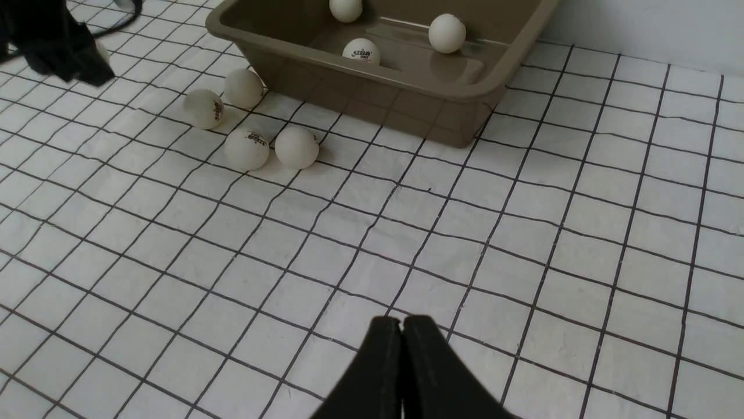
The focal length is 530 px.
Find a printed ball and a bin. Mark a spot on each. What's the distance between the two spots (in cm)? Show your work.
Printed ball: pixel (202, 102), depth ≈ 54.0 cm
Bin: pixel (430, 93), depth ≈ 42.9 cm
Gap across the image ≈ 22.3 cm
Depth gap = 54.0 − 42.9 = 11.1 cm
Straight-line distance = √(gap across the image² + depth gap²) = √(22.3² + 11.1²) = 24.9 cm
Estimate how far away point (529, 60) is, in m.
0.58
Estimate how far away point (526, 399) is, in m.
0.35
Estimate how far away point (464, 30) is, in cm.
58.2
